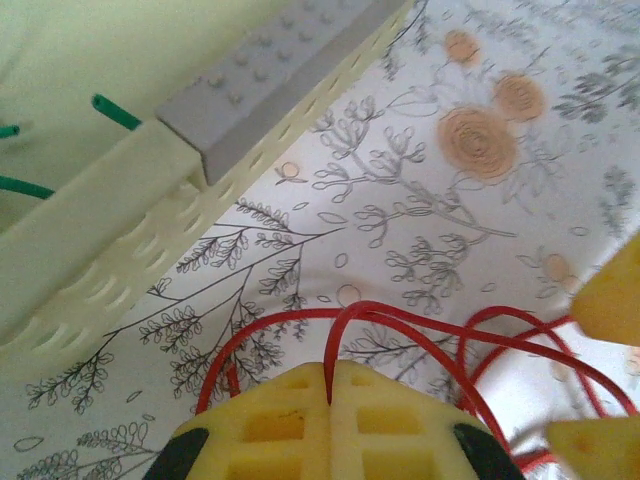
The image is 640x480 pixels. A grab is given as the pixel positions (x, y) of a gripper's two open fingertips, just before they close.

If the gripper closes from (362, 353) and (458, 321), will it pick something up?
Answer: No

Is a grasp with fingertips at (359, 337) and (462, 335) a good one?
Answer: No

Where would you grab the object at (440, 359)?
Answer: [[390, 388], [432, 289]]

